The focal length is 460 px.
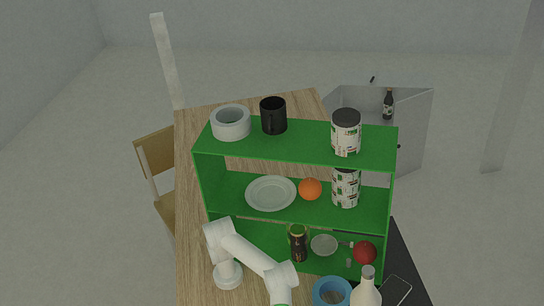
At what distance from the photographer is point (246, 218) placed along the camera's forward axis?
159.6cm

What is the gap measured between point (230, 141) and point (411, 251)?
1.728m

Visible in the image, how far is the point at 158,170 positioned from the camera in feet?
7.525

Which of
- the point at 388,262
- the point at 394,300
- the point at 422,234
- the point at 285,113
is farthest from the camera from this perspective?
the point at 422,234

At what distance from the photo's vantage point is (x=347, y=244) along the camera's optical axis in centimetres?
145.4

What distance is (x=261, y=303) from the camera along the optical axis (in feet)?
4.391

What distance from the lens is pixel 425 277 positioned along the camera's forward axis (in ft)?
7.956

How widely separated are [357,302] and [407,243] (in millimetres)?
1624

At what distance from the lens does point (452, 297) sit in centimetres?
232.3

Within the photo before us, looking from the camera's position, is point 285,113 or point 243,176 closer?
point 285,113

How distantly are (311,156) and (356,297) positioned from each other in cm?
35.3

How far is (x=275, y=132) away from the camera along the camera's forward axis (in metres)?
1.196

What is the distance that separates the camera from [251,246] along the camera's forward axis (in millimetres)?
1176

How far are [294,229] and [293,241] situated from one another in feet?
0.124

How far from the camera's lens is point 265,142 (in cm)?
118.1

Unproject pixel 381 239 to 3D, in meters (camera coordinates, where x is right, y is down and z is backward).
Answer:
(0.353, 0.279, -1.472)

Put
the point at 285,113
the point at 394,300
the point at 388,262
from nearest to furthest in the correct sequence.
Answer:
1. the point at 285,113
2. the point at 394,300
3. the point at 388,262

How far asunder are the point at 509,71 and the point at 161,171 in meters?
1.944

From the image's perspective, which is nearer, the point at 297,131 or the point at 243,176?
the point at 297,131

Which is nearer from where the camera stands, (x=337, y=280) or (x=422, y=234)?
(x=337, y=280)

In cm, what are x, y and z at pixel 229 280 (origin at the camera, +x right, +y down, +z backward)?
(-12.6, 38.1, -136.7)

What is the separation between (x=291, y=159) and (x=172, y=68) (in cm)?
142.4

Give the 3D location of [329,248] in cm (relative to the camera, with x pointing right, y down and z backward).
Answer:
(18.3, 30.4, -145.8)
